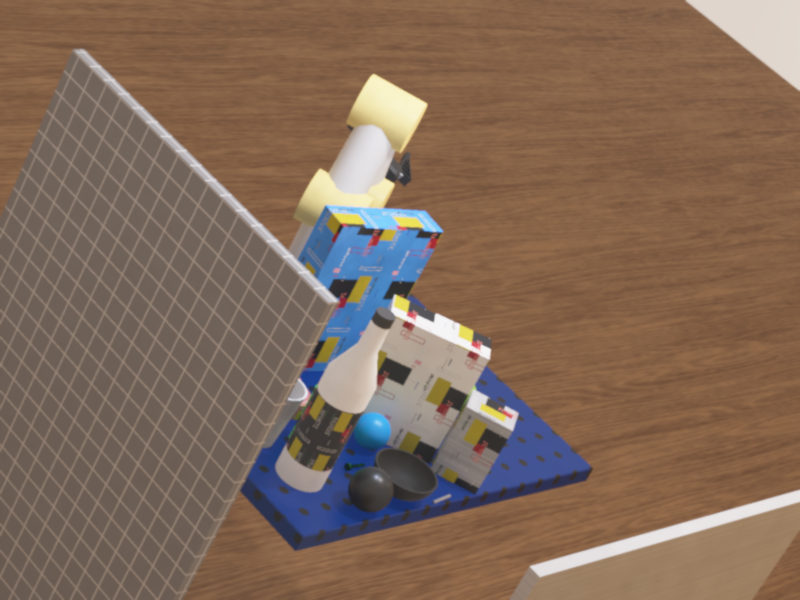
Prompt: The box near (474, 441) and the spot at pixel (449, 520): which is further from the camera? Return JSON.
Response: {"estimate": "spot at pixel (449, 520)"}

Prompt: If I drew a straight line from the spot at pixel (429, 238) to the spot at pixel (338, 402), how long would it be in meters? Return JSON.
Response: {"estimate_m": 0.41}

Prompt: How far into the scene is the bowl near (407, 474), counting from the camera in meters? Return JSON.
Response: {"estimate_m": 3.40}

